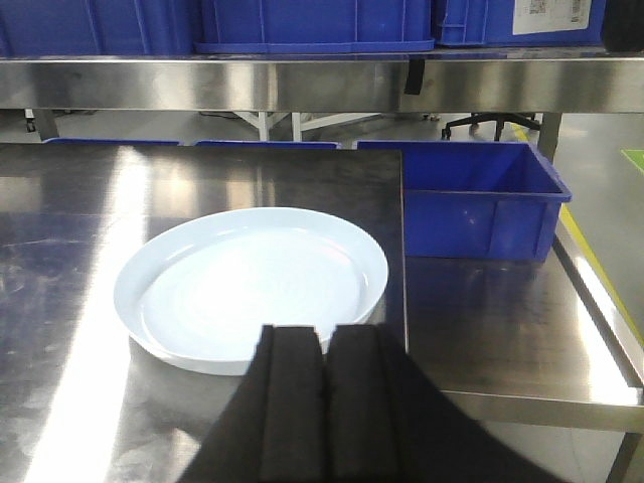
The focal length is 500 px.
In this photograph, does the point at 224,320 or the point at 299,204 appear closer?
the point at 224,320

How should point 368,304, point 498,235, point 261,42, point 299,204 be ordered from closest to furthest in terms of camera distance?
point 368,304, point 299,204, point 261,42, point 498,235

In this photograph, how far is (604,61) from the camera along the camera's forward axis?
53.9 centimetres

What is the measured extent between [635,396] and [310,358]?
0.846 meters

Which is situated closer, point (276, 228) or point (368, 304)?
point (368, 304)

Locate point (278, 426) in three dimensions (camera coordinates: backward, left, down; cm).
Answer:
(-8.0, 0.7, 3.2)

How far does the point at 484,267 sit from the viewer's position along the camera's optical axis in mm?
1064

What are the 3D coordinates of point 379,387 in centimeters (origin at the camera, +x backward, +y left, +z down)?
(-9.0, -1.1, 2.9)

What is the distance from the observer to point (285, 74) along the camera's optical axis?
574 mm

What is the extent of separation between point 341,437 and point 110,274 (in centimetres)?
34.2

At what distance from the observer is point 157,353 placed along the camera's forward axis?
28.2 centimetres

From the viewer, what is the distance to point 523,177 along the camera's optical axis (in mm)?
1191

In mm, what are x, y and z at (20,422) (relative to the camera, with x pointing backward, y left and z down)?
(-261, 156, 102)

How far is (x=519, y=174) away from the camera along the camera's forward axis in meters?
1.193

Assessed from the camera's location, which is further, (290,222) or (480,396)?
(480,396)

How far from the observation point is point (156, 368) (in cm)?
29.0

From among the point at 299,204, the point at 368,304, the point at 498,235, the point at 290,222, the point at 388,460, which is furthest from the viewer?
the point at 498,235

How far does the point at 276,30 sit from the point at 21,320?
1.786ft

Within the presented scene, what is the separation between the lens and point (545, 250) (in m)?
1.037

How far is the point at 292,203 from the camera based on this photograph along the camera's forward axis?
478 millimetres

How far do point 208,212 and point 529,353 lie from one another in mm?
650

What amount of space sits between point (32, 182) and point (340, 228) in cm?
36.1

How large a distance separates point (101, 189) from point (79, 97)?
175 mm
